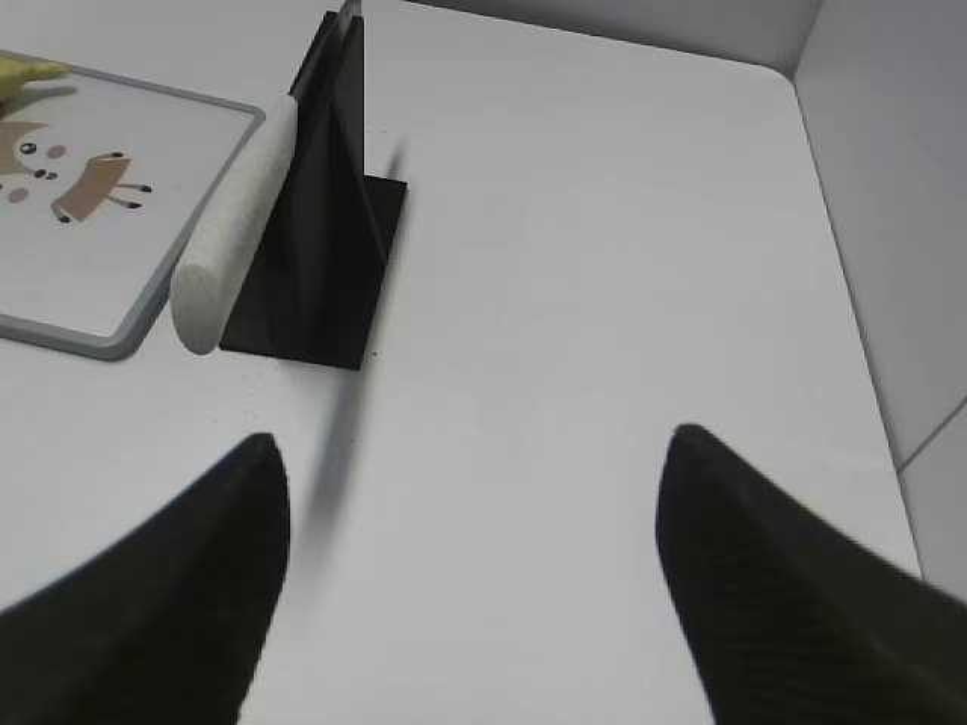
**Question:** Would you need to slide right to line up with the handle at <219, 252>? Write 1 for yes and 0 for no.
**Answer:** 0

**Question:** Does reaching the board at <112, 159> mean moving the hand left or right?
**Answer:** left

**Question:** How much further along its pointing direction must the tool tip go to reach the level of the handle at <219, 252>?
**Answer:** 15 cm

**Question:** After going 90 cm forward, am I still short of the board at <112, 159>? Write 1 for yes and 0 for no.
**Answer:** 0

